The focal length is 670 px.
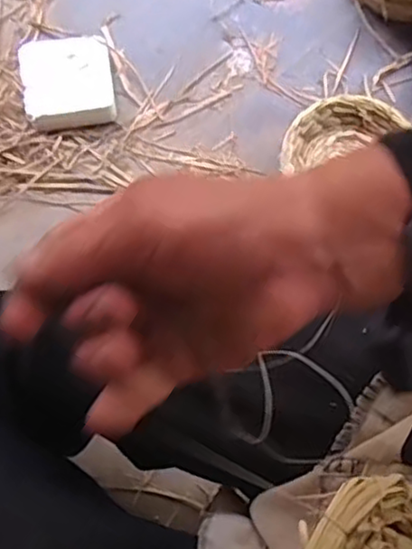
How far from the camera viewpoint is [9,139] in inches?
39.48

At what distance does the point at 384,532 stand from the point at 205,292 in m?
0.145

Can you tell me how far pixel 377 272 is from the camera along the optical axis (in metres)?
0.291

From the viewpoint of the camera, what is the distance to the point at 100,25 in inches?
41.93

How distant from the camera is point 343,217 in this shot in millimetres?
282

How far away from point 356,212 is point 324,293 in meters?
0.037

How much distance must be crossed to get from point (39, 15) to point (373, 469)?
0.927m

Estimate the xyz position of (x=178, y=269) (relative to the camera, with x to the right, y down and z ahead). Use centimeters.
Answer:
(-1.1, -0.1, 27.7)

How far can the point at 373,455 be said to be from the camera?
0.406 meters

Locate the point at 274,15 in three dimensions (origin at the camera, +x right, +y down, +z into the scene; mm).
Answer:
(106, -388, 1065)

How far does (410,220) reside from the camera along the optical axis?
0.288m

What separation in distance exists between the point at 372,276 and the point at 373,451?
0.162 metres

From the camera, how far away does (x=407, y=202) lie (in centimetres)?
28.4

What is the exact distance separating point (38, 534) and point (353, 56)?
816mm

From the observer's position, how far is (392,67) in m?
1.013

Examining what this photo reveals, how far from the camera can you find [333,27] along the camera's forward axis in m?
1.056

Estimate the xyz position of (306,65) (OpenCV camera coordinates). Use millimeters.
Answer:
(153, -308, 1035)

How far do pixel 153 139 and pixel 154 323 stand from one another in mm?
735
